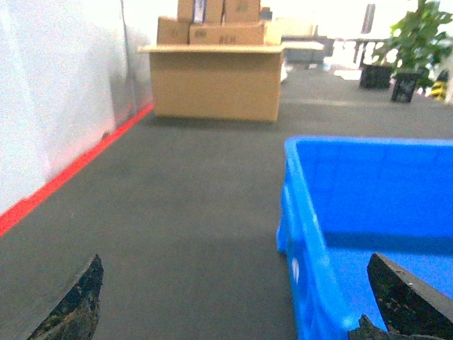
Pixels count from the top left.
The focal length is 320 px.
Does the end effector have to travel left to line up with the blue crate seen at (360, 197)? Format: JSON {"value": false}
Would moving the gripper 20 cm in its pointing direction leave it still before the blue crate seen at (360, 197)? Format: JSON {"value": true}
